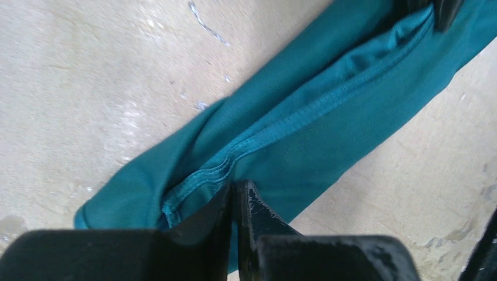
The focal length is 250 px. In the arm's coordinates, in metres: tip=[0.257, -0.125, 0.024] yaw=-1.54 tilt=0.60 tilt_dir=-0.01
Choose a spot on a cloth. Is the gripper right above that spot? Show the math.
Cloth: pixel (282, 136)
Going straight down, the gripper lands at: (239, 180)
Error right in the picture: about 0.026 m
Error up in the picture: about 0.028 m
Picture right, in the arm's axes = (cos(yaw), sin(yaw)) = (cos(-1.54), sin(-1.54)) = (0.031, -1.000)
Picture up, in the arm's axes = (-sin(yaw), cos(yaw)) = (1.000, 0.031)
Move = error right * picture right + error up * picture up = 0.026 * (0.031, -1.000) + 0.028 * (1.000, 0.031) = (0.029, -0.025) m
Target = tip + move = (0.257, -0.125) + (0.029, -0.025) = (0.286, -0.150) m
Distance to move = sqrt(0.029^2 + (-0.025)^2) = 0.038 m
Lined up (within 0.02 m)? 0.038 >= 0.02, so no
